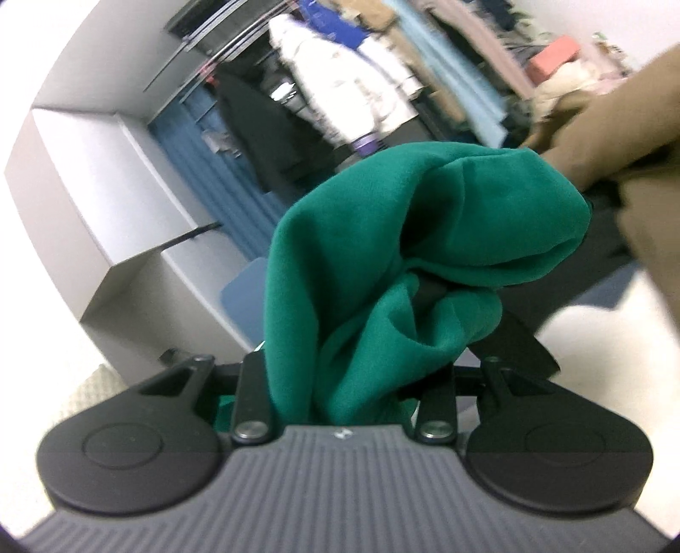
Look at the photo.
[request] checking depth order, point column 117, row 363 or point column 239, row 182 nearer the camera?
[reply] Point column 117, row 363
[request] Where along the depth axis is point column 244, row 161, counting from the camera?
[reply] Roughly 2.24 m
[request] Measure point column 117, row 363 to point column 303, row 170, straight line.
[reply] Roughly 1.31 m
